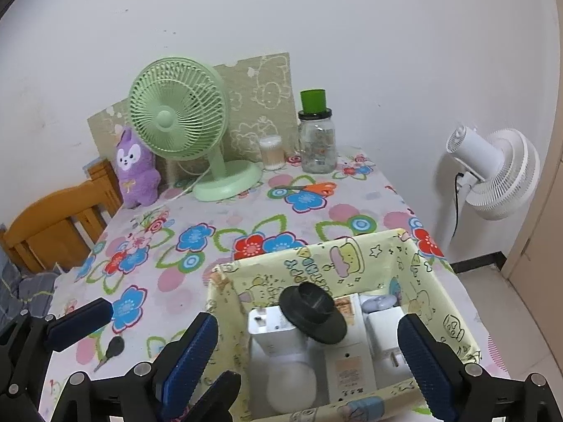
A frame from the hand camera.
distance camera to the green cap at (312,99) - 450 mm.
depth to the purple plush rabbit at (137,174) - 517 mm.
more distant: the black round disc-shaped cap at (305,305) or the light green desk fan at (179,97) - The light green desk fan.
